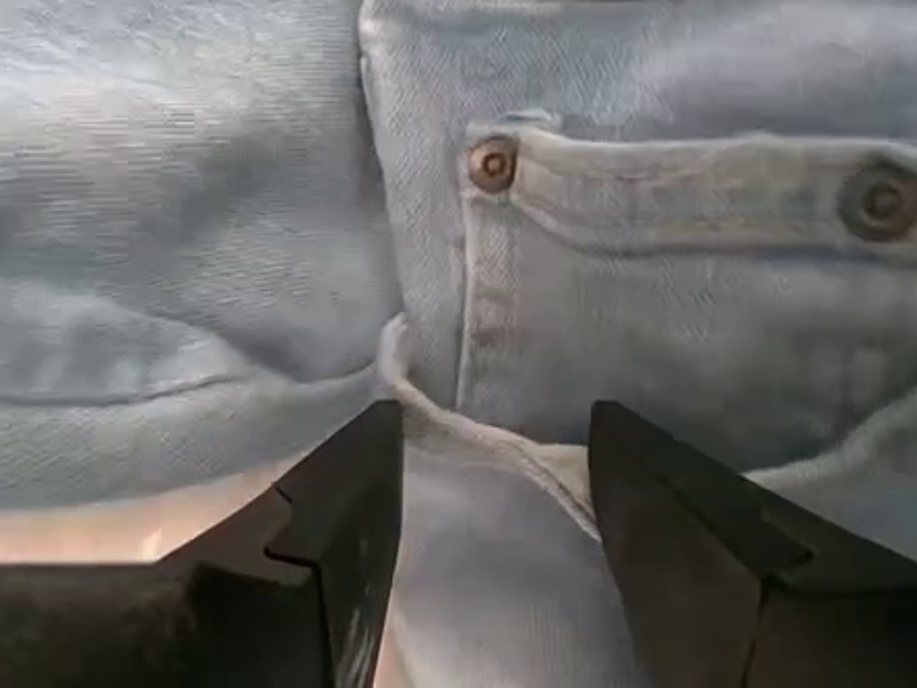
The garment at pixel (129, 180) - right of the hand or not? nope
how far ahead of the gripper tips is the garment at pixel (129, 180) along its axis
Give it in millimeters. 13 millimeters
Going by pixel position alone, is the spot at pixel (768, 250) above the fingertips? yep
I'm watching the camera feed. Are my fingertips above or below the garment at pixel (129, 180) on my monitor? below
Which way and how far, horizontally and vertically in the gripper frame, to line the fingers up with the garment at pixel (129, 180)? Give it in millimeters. 59 millimeters to the left / 39 millimeters up
